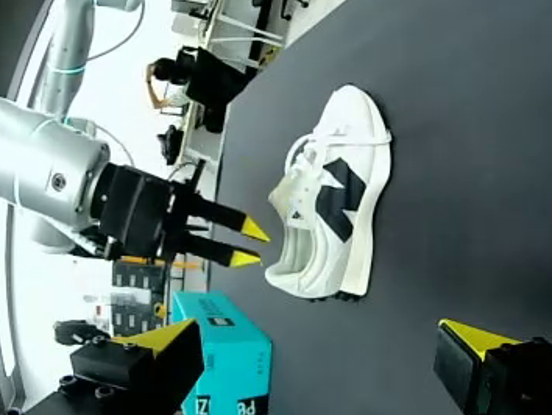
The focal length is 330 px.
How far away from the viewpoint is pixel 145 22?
3137mm

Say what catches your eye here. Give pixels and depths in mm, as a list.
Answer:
- sneaker (331, 202): 382 mm

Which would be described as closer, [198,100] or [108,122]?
[198,100]

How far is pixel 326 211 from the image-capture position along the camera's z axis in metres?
0.381

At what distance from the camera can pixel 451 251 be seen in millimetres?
295

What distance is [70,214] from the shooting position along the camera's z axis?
271mm

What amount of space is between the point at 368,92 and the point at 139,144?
3.155m

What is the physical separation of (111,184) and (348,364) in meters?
0.373

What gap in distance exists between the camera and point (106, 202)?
0.290 meters

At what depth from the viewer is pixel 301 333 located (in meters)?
0.539

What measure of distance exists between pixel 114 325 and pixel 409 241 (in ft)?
9.983

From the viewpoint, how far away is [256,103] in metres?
0.942

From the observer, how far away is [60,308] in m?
2.833

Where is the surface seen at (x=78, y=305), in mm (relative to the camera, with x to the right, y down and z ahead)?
(-2104, 1010, 2914)

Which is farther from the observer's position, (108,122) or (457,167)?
(108,122)

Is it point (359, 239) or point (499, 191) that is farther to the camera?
point (359, 239)

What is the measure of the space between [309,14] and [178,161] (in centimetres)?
180.3

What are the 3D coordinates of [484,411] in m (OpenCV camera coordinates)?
(0.048, 0.050, 0.056)
